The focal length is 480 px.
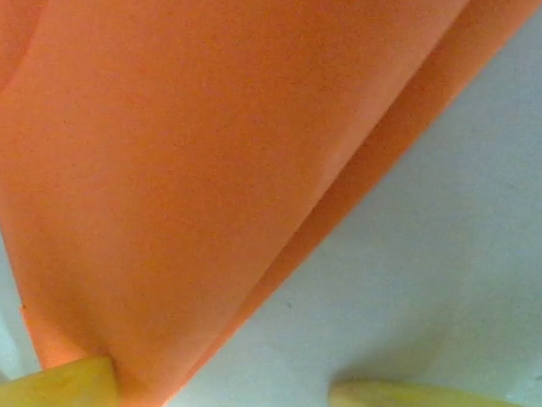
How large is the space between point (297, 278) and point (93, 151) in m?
0.033

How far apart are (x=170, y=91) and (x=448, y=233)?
1.45 inches

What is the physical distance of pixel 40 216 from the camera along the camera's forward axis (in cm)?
7.2

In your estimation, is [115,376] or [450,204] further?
[115,376]

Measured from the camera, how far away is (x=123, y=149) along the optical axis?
6.0cm

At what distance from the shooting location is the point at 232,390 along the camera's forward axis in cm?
8.8

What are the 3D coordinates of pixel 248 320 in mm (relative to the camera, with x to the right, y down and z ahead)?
(-4, 18, 74)

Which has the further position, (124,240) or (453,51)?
(124,240)

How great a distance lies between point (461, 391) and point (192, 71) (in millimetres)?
65

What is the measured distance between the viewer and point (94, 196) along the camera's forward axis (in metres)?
0.066

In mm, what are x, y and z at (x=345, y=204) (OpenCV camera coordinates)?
(9, 0, 58)

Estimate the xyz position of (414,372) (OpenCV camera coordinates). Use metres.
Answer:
(0.022, 0.026, 0.074)

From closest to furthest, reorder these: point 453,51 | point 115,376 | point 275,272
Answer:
point 453,51, point 275,272, point 115,376

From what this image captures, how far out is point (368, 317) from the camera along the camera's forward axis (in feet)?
0.227

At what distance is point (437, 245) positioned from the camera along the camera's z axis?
0.060 meters

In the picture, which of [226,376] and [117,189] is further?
[226,376]

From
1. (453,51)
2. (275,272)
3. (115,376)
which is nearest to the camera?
(453,51)

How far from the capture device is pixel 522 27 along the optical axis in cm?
4.4

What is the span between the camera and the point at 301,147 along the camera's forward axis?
0.179 feet

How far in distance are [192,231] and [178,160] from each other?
0.012m

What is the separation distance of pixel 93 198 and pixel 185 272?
1.7cm

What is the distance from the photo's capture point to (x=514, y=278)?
0.060 meters

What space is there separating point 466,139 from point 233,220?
0.029m
